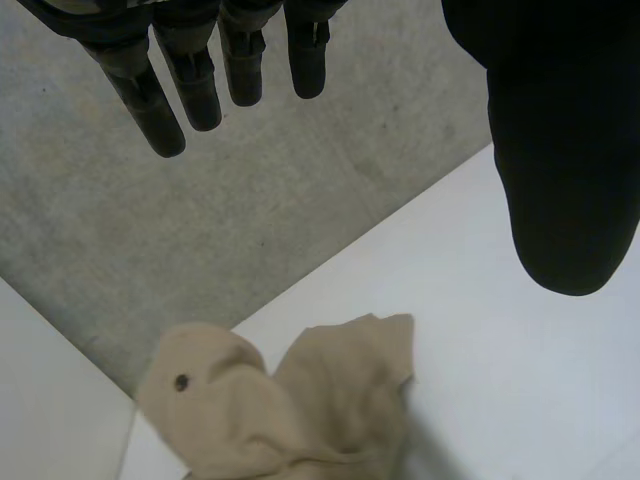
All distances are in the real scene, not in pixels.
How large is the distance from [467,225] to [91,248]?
0.59 metres

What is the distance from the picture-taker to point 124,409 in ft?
2.17

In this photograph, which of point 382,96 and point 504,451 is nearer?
point 504,451

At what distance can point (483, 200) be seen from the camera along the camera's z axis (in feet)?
2.00

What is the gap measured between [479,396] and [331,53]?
0.58 metres

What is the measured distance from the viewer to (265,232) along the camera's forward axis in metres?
0.71

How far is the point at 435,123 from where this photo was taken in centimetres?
75.4

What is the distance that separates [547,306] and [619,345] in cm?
7.1

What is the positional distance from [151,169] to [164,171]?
0.02m

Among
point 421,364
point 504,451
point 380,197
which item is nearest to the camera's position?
point 504,451

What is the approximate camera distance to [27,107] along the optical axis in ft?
1.86

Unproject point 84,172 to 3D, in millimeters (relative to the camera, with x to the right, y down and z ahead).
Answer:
(-369, -111, 608)

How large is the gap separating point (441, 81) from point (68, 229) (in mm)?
700

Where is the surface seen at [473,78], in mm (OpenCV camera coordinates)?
(294, -318, 752)

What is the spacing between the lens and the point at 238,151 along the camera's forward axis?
0.67m

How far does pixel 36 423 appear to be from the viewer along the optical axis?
498 mm

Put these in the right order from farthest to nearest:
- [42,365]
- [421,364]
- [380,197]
[380,197] → [42,365] → [421,364]

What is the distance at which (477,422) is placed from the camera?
33.6cm

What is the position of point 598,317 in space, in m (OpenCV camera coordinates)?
(0.251, 0.067, 0.352)

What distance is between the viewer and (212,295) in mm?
716

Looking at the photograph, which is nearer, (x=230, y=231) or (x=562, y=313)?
(x=562, y=313)

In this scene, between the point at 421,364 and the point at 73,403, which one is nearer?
the point at 421,364

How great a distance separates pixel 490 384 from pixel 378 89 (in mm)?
540
